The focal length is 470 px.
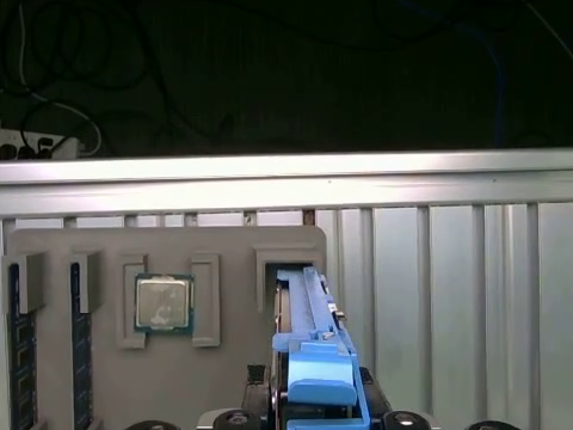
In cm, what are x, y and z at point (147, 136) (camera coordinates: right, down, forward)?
(-33.5, -18.9, 113.1)

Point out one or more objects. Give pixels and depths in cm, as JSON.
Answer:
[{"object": "disk", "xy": [309, 319], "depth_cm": 17.6}, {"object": "processor", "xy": [164, 303], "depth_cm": 29.9}]

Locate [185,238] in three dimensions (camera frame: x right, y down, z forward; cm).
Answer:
(-6.6, 1.5, 31.0)

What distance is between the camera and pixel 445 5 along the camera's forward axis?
3.801ft

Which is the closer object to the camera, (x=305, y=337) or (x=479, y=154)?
(x=305, y=337)

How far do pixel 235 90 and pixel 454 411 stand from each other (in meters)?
0.946

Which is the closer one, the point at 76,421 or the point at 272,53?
the point at 76,421

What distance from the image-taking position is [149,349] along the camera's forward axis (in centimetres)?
31.0

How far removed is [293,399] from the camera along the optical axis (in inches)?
4.73

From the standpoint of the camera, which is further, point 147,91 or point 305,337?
point 147,91

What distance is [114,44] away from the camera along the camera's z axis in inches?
43.91

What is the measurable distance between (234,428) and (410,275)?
0.809 feet

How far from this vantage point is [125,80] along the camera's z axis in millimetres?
1121

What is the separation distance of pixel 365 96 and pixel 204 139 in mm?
410

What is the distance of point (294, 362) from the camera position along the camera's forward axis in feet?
0.423

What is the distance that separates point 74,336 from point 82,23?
3.423 ft

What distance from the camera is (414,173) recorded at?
327mm

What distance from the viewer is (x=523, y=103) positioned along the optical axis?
3.894 feet
